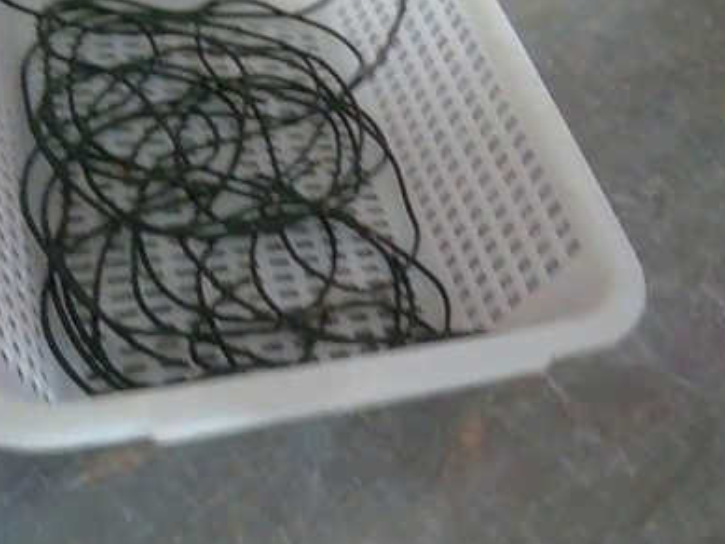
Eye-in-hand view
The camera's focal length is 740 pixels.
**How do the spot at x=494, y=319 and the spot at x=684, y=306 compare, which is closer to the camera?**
Between the spot at x=684, y=306 and the spot at x=494, y=319, the nearer to the camera turns out to be the spot at x=494, y=319.

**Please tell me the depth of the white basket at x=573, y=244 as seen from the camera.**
Measured from the camera, the white basket at x=573, y=244 is 12.6 inches away.

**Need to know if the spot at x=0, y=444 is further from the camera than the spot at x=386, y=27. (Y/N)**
N

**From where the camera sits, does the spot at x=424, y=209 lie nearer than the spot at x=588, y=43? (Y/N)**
Y

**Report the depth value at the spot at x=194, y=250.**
The distance between the lens and the spot at x=194, y=250 is 14.4 inches.

